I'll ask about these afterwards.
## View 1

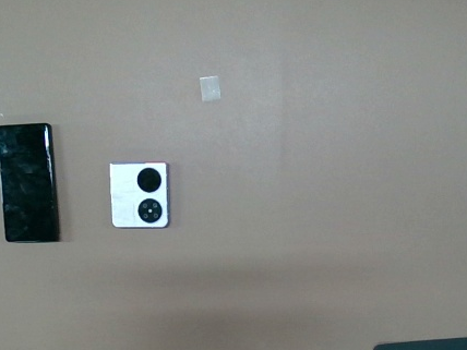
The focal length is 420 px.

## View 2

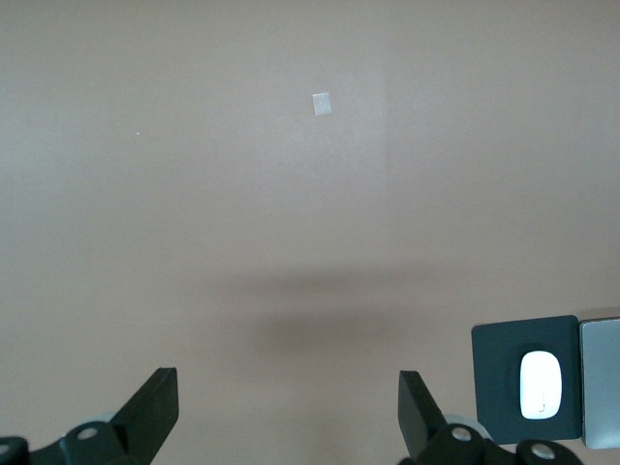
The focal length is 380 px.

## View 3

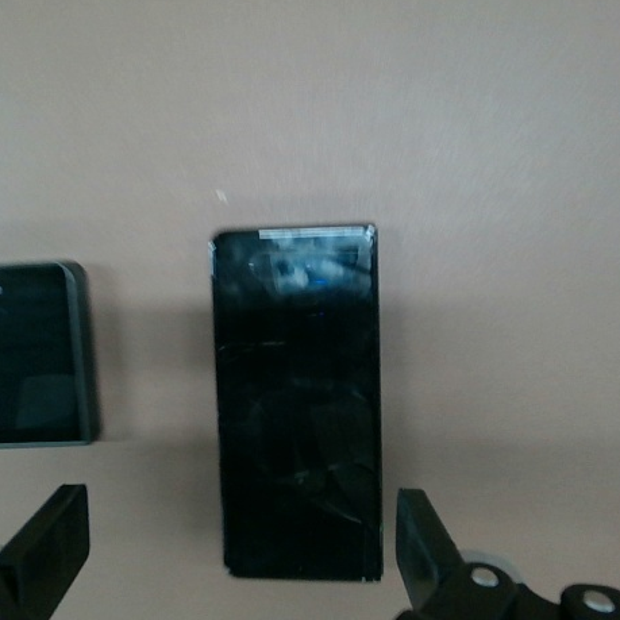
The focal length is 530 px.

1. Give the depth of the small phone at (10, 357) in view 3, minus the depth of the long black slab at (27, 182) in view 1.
-0.329 metres.
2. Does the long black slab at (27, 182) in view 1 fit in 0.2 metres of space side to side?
Yes.
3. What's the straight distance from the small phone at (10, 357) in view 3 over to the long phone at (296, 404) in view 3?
0.130 metres.
